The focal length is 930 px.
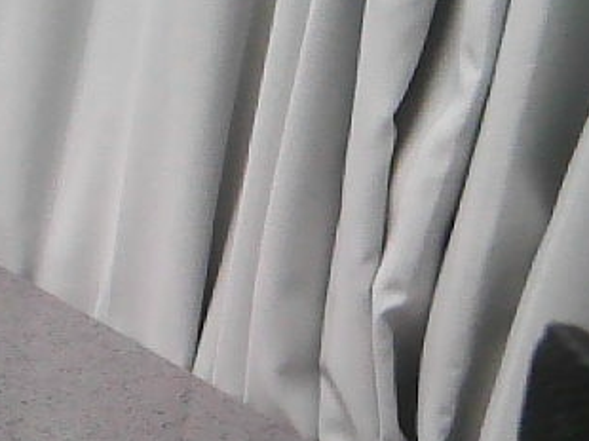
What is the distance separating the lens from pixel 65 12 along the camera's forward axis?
80.2cm

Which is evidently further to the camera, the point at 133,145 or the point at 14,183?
the point at 14,183

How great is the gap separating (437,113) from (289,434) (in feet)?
0.881

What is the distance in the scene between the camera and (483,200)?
1.927ft

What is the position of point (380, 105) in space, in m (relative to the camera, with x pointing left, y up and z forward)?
(-0.057, 0.075, 0.610)

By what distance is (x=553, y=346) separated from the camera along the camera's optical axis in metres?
0.113

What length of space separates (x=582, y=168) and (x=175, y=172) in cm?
31.1

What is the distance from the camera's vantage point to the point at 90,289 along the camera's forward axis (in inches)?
32.14

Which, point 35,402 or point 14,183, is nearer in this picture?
point 35,402

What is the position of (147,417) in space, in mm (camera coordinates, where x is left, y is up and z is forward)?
(107, -142, 685)

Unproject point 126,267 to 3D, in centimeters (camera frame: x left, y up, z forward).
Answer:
(14.2, -3.9, 78.1)

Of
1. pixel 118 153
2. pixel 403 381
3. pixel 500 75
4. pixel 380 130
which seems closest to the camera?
pixel 500 75

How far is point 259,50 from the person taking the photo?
719 mm

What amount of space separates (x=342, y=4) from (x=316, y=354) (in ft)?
0.854

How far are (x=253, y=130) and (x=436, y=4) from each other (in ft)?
0.524

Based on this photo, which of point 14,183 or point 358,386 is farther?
point 14,183

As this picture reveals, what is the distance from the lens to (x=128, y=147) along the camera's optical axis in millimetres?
756

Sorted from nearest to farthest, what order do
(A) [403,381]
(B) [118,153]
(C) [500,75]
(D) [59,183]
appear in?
(C) [500,75]
(A) [403,381]
(B) [118,153]
(D) [59,183]

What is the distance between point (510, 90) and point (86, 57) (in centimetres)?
40.7

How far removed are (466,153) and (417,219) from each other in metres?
0.053

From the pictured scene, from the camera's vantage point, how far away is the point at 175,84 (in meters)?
0.717

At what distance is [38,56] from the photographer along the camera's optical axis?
0.808 m

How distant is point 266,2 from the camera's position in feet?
2.333
